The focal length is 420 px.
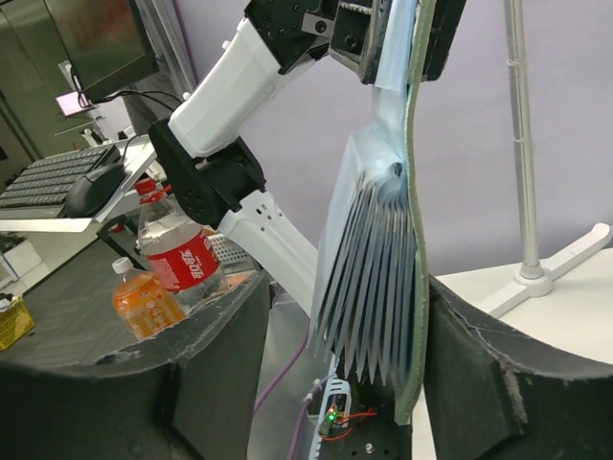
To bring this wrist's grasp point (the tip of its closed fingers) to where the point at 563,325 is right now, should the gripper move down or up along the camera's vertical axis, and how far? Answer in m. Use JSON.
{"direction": "down", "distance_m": 0.119}

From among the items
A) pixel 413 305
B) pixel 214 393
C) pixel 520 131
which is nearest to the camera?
pixel 214 393

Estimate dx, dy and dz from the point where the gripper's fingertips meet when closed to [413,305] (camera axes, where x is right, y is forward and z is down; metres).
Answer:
(0.019, -0.031, 0.005)

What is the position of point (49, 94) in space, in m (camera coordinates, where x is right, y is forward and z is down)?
(-2.536, 4.333, -1.345)

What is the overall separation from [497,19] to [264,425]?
679mm

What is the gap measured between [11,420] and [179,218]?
0.68m

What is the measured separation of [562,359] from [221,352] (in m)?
0.07

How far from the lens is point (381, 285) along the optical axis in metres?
0.12

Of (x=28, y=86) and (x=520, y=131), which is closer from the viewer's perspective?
(x=520, y=131)

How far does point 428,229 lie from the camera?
2.541 ft

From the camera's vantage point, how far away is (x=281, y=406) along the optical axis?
0.61m

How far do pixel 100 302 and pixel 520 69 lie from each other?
3362 mm

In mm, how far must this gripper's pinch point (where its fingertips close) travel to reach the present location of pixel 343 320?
23

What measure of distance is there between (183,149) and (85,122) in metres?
4.64

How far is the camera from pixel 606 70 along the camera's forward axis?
57.9 cm

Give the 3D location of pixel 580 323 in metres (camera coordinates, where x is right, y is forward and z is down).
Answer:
(0.388, 0.548, 0.132)

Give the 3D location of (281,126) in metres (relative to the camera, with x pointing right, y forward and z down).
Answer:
(-0.043, 0.745, -0.183)

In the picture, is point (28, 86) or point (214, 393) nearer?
point (214, 393)

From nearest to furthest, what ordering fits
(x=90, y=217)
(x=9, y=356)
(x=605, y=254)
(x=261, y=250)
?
(x=261, y=250) < (x=90, y=217) < (x=605, y=254) < (x=9, y=356)

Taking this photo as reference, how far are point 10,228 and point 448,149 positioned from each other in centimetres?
73.1

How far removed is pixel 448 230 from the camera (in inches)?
30.14

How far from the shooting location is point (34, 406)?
44mm

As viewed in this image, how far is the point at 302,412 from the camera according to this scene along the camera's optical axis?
1.922 ft

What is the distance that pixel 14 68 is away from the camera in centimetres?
425.3

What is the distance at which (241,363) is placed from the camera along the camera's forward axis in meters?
0.11

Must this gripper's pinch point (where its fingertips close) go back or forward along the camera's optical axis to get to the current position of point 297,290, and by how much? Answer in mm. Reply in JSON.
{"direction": "forward", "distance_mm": 346}

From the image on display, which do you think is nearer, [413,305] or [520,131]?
[413,305]
